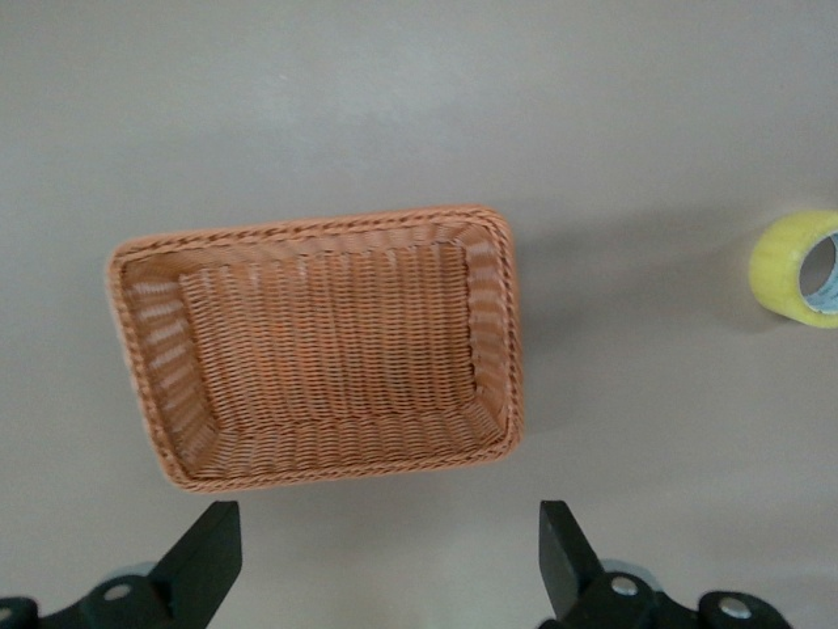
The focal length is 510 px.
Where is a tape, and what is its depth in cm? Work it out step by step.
Pixel: (796, 265)
Opposite edges: (793, 214), (793, 319)
Size in pixels = 319 - 214 = 105 px
Real size: about 10.2 cm
Depth = focal length * real size / size in pixels = 510 * 10.2 / 105 = 49.5 cm
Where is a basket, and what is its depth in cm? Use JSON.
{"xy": [314, 347], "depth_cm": 50.6}
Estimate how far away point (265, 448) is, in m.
0.506
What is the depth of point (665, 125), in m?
0.469
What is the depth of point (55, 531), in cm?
54.6
